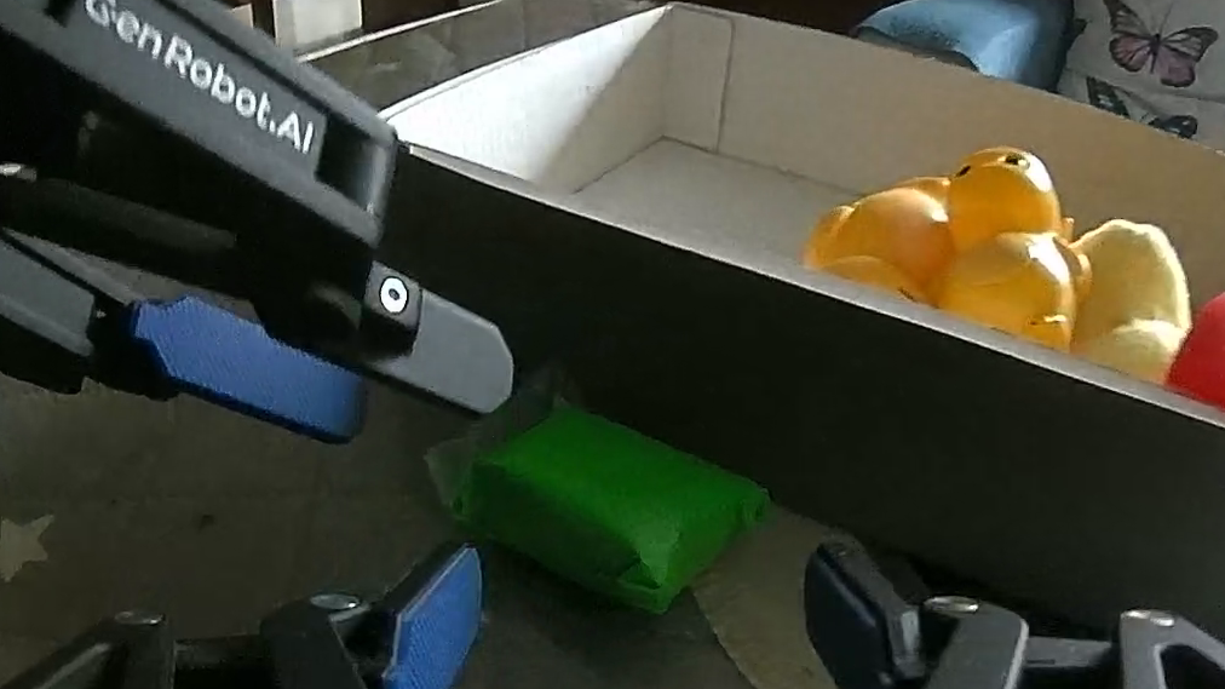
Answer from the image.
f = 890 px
Suppose a light puff of air blows the plush chick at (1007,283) slightly toward the camera's right. Do the plush chick and the green packet at (617,512) end up closer together or further apart? Answer in JSON.

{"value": "further apart"}

Suppose you tipped the photo onto its side so its top edge faced right. Which of the green packet at (617,512) or the plush chick would sit nearer the right edge? Answer in JSON.

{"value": "the plush chick"}

If the green packet at (617,512) got shoved away from the plush chick, would it move to the right from the camera's view? Answer in JSON.

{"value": "no"}

